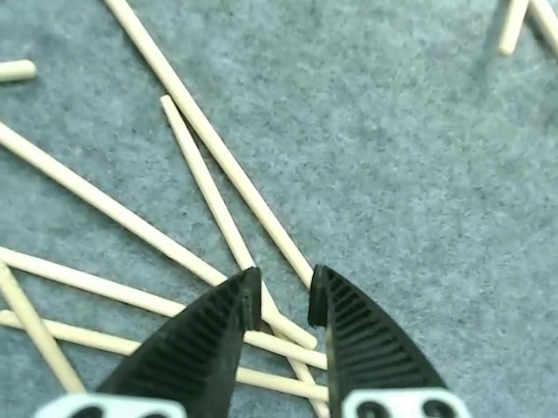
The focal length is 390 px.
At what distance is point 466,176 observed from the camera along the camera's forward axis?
0.159 m

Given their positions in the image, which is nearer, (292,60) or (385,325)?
(385,325)

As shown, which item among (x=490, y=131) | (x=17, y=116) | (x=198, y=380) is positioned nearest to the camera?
(x=198, y=380)

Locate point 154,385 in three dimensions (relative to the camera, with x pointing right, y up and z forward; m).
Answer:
(-0.027, -0.036, 0.081)

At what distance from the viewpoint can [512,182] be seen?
0.531 feet

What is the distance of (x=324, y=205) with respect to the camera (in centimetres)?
15.5

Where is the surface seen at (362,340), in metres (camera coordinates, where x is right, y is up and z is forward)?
(0.018, -0.032, 0.096)

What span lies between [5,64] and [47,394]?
12.5cm

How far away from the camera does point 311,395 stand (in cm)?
16.1

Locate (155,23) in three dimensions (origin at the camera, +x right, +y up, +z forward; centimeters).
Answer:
(-4.6, 6.4, 13.6)

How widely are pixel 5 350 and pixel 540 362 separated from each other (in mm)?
228

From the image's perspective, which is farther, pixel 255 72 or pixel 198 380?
pixel 255 72

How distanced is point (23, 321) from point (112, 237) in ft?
0.138

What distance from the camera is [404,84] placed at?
0.490 ft

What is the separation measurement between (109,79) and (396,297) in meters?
0.138

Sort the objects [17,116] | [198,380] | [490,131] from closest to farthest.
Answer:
[198,380] < [17,116] < [490,131]

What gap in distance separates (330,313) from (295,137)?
0.070 meters

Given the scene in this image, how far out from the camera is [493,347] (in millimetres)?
176

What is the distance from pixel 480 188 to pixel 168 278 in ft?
0.427

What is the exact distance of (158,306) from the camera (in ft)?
0.490

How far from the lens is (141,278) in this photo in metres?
0.152

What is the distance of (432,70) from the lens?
0.150 m

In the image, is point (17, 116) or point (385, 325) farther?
point (17, 116)
